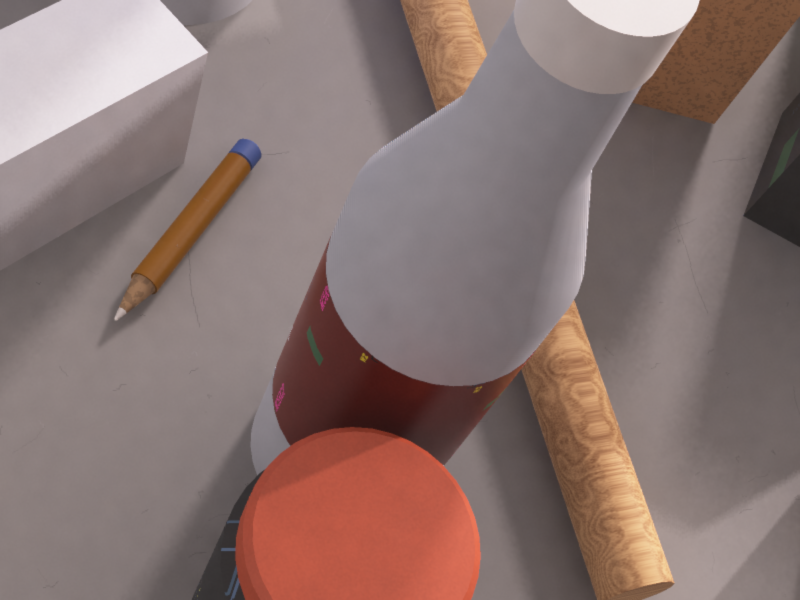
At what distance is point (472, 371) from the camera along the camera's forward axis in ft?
1.044

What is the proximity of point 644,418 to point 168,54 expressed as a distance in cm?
20.6

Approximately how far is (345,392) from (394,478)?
3.0 cm

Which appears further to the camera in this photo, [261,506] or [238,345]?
[238,345]

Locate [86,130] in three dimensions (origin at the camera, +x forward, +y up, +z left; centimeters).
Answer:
(40.1, 5.1, 9.5)

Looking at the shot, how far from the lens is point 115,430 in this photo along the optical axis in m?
0.418

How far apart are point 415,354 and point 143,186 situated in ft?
0.601

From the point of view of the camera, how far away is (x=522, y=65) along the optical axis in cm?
25.2

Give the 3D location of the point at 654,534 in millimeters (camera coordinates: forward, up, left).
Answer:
(425, -75, -81)

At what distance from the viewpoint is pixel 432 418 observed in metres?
0.342

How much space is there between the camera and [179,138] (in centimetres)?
45.3

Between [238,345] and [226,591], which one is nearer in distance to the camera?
[226,591]

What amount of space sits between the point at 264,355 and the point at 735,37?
0.216m

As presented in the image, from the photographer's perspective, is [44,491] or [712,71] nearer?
[44,491]

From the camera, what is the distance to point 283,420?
1.263 ft

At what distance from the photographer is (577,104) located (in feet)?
0.825

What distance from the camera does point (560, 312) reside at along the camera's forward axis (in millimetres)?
313
